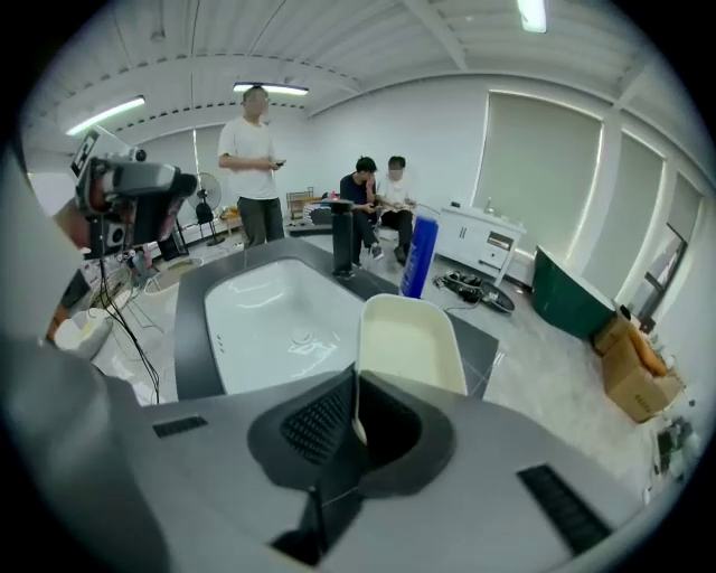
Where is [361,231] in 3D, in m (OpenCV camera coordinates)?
(0.020, -0.614, 1.779)

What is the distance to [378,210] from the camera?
2.10 metres

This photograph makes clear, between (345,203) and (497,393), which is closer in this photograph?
(345,203)

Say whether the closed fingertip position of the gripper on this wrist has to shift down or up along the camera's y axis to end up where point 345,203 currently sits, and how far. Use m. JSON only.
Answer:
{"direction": "up", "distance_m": 0.236}

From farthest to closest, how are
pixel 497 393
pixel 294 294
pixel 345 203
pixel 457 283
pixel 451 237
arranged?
pixel 451 237, pixel 457 283, pixel 497 393, pixel 294 294, pixel 345 203

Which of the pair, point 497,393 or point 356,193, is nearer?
point 497,393

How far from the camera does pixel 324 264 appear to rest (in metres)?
0.52

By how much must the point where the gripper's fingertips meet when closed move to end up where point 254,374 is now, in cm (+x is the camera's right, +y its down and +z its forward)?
(-16.5, 8.8, 12.5)

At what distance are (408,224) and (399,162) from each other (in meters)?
0.75

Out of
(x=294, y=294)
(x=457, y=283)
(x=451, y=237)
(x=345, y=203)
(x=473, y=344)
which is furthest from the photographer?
(x=451, y=237)

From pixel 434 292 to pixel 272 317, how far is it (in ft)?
5.56

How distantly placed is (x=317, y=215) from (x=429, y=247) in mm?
3719

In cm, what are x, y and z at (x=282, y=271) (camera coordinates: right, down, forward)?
(-23.9, -5.0, 49.3)

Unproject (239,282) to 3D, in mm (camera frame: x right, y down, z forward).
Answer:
(-346, -15, 428)

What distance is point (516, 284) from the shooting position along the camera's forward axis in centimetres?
193.6

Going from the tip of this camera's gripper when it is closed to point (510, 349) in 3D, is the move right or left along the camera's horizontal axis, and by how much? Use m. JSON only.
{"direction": "right", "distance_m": 1.276}

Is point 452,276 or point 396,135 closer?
point 452,276

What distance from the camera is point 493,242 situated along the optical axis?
164.2 centimetres

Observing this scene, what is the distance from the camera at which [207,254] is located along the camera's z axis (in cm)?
244.9

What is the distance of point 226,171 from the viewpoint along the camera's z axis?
2.84m

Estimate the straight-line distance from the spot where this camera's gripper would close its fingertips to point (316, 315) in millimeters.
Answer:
270

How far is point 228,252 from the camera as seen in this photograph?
2481 millimetres

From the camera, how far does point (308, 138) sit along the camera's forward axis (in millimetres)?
3434

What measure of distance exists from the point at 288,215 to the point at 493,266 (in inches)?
183.93

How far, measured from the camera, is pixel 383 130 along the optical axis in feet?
7.74

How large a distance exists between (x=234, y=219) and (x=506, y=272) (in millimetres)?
5317

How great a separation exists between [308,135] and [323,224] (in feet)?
8.65
